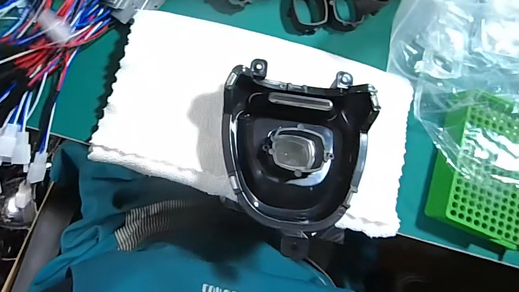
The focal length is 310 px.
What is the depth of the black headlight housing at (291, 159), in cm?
28.0
